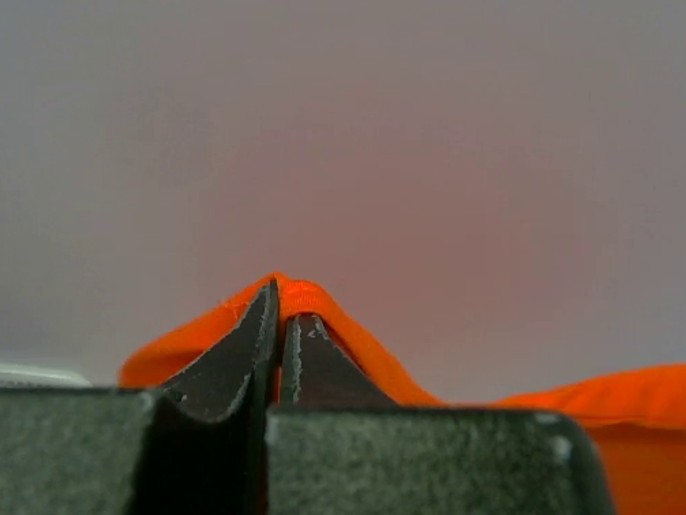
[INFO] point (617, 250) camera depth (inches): 24
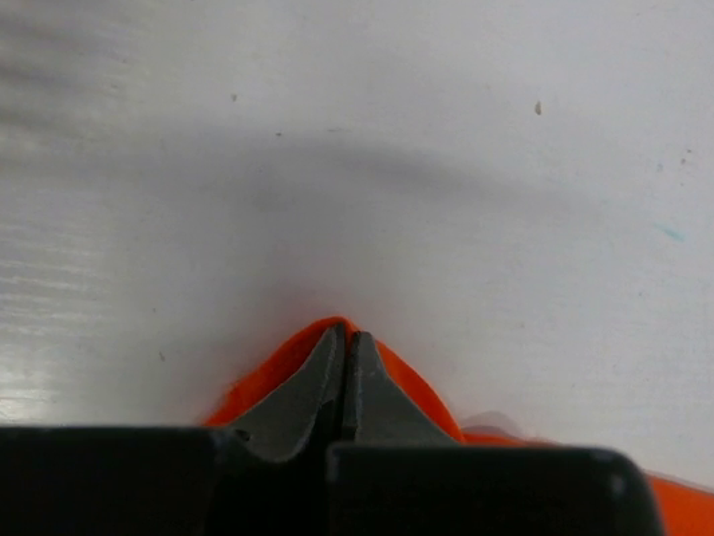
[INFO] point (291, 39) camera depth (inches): 6
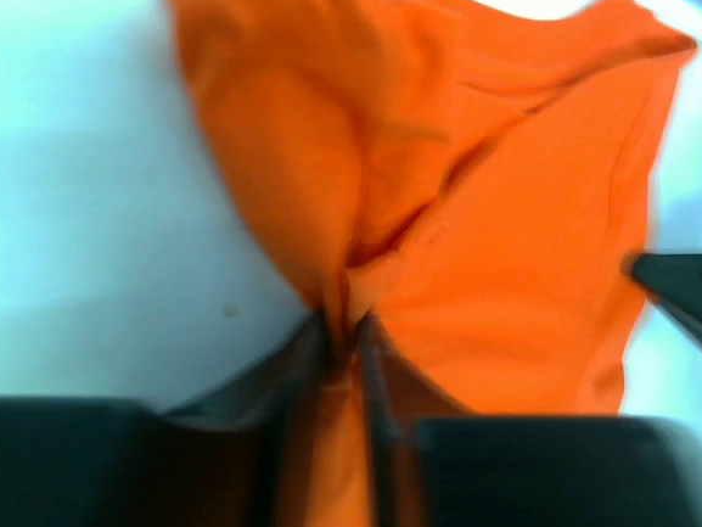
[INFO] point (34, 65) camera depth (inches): 4
